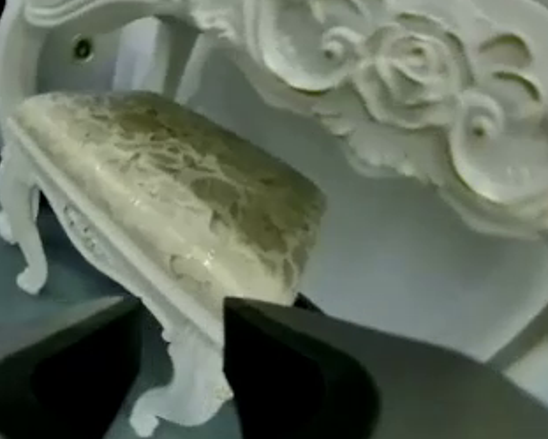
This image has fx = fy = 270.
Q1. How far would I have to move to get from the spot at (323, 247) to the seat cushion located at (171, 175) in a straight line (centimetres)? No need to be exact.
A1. 46 centimetres

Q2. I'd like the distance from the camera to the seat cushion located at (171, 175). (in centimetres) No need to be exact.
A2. 20 centimetres

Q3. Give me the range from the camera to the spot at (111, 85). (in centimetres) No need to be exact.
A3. 57 centimetres

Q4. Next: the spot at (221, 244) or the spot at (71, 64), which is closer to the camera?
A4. the spot at (221, 244)

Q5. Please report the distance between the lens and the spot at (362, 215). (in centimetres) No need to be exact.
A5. 55 centimetres

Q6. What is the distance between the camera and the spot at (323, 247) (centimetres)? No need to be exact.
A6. 61 centimetres

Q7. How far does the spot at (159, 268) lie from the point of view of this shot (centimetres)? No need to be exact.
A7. 17 centimetres

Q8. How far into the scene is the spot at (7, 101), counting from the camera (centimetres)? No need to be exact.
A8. 24 centimetres

